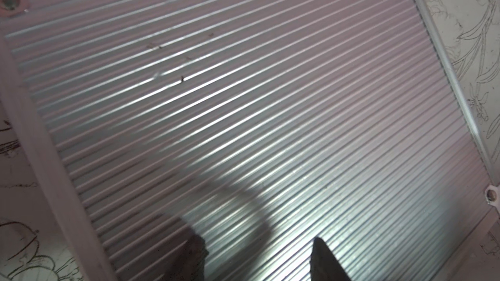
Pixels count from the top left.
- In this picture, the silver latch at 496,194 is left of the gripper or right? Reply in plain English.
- In this image, the silver latch at 496,194 sits on the gripper's right.
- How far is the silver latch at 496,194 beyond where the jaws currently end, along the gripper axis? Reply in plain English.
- The forward offset of the silver latch at 496,194 from the gripper's fingertips along the gripper's axis is 57 mm.
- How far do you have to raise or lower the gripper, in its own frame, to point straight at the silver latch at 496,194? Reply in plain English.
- The up/down move of the end effector in its own frame that lines it up with the silver latch at 496,194 is 31 mm down.
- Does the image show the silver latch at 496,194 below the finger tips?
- No.
